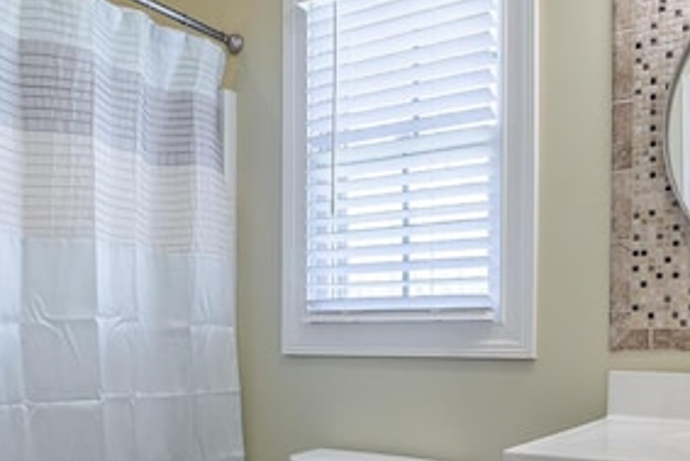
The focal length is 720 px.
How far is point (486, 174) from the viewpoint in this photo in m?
1.73

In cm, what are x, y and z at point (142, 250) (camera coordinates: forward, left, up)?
(194, 50, -6)

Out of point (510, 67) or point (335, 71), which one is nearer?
point (510, 67)

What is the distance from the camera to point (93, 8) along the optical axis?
191 centimetres

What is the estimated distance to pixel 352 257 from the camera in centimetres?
196

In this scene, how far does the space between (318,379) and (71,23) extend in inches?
40.3

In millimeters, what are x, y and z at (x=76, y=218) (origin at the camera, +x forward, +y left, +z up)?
(1769, 590, 14)

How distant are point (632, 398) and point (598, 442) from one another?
30cm

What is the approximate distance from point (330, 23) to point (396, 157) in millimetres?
446

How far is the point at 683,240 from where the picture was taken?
143 centimetres

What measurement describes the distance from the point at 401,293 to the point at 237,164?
691 mm

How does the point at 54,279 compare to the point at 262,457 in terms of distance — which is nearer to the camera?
the point at 54,279

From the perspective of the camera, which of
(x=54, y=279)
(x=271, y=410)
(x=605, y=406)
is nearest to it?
(x=605, y=406)

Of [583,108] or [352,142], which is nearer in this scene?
[583,108]

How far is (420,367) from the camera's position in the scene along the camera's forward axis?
1.77 metres

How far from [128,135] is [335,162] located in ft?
1.69

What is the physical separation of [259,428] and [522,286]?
0.92m

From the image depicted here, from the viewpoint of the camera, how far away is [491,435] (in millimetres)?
1626

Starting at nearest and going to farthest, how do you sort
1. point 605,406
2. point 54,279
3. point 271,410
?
point 605,406
point 54,279
point 271,410

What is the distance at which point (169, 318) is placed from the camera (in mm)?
1973

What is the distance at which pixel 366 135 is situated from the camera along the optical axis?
1979mm

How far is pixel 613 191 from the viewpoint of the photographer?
1.53 m

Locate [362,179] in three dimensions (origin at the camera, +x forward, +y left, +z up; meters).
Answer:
(1.97, -0.06, 0.13)
